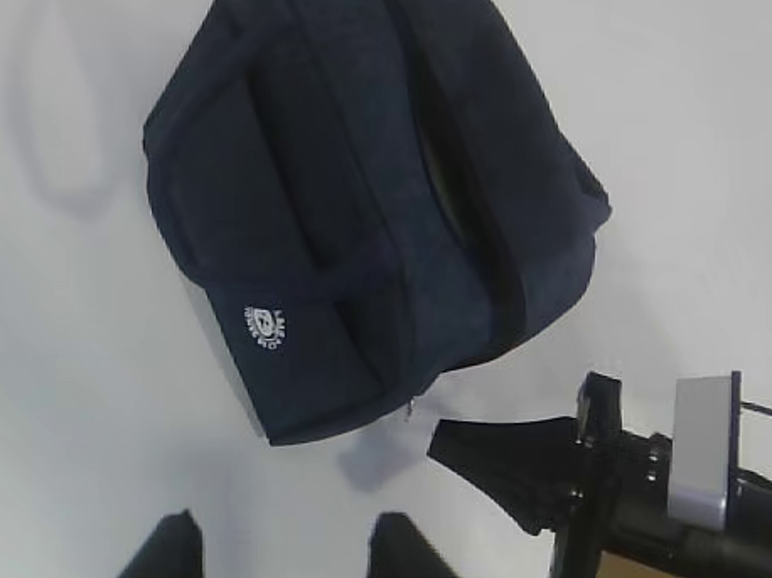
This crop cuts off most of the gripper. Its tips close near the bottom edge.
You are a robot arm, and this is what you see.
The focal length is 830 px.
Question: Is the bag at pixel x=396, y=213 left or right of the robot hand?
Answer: Right

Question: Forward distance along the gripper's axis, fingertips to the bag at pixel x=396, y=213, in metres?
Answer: 0.215 metres

